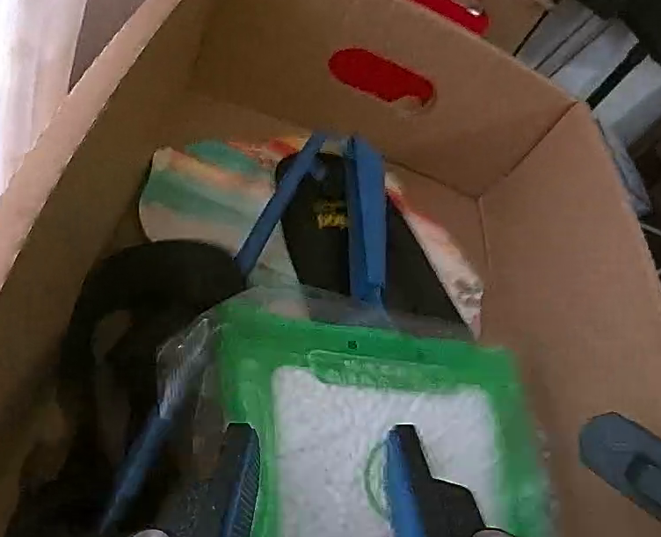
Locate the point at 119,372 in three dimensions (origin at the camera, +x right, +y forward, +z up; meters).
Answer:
(-0.069, 0.165, -0.033)

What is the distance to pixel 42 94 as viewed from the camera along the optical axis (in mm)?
233

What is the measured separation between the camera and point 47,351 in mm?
150

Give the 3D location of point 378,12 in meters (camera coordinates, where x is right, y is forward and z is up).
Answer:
(0.027, 0.277, 0.142)

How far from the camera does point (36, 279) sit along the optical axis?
121mm

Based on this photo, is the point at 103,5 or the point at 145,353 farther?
the point at 103,5

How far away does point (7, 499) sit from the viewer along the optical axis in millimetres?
128

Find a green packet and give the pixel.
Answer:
[370, 439]

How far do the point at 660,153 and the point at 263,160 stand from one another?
3.247 ft

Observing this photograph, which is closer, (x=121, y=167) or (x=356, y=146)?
(x=121, y=167)

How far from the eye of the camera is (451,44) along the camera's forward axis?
288 millimetres

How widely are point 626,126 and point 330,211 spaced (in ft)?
3.512

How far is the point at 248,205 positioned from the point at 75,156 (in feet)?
0.512

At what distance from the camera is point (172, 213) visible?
0.253 metres

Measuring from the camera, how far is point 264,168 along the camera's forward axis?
30.0 cm

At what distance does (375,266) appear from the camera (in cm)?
25.7

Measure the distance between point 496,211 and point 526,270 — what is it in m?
0.065

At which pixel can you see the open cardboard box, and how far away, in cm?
(546,228), 29.9 cm

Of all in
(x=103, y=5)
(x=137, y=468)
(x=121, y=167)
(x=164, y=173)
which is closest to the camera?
(x=137, y=468)
